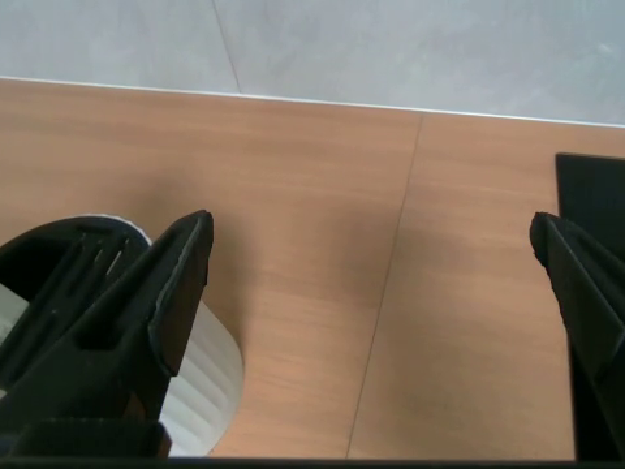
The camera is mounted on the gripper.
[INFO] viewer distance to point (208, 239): 12 centimeters
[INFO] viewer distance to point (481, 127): 62 centimeters
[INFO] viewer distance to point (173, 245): 11 centimeters
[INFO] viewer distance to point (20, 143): 79 centimeters
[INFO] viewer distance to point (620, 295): 9 centimeters
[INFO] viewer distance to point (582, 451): 37 centimeters
